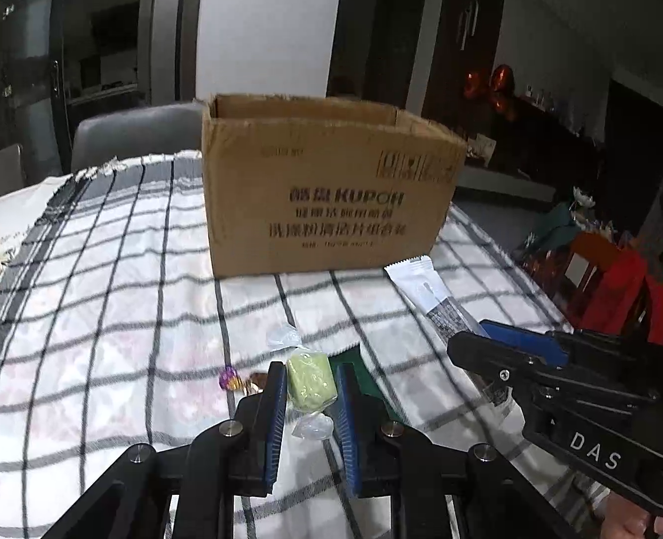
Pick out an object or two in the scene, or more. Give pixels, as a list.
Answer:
- clear twisted wrapper [309,383]

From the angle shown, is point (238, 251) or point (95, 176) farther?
point (95, 176)

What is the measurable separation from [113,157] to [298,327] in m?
0.623

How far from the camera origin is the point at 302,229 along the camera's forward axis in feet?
0.868

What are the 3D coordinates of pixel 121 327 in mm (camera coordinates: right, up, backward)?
(-179, -47, -213)

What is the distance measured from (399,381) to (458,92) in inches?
106.87

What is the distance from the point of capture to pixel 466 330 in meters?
0.150

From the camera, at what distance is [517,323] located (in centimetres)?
29.3

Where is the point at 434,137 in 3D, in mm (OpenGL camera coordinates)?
(90, 115, -236)

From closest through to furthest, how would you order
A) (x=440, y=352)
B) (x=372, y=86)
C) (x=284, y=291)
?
(x=440, y=352) < (x=284, y=291) < (x=372, y=86)

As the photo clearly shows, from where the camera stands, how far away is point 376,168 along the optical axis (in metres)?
0.241

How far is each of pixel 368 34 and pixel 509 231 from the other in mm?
2605

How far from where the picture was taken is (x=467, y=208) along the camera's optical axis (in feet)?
8.020

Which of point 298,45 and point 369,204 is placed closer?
point 369,204

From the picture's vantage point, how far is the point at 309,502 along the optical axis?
14.1cm

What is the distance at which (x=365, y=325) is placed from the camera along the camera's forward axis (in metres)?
0.261

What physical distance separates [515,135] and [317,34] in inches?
89.31

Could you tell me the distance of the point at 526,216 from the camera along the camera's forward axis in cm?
268.1
